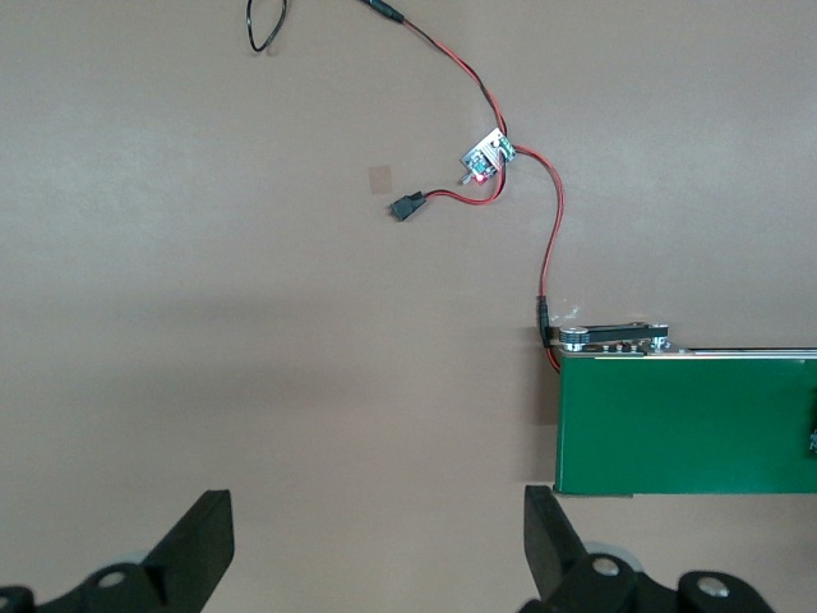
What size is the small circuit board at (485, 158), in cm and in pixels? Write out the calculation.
Real size: about 5.8 cm
Endpoints: (464, 176), (507, 141)
Apparent size = sqrt((507 - 464)^2 + (176 - 141)^2) = 55 px
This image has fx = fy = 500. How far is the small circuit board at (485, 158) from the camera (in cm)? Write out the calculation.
Distance = focal length * real size / apparent size = 500 * 5.8 / 55 = 52.7 cm
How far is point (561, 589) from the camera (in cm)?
9.8
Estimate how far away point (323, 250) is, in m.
0.549
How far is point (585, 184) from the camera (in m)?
0.534
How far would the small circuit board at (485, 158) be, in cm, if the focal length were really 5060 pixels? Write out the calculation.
Distance = focal length * real size / apparent size = 5060 * 5.8 / 55 = 533.6 cm
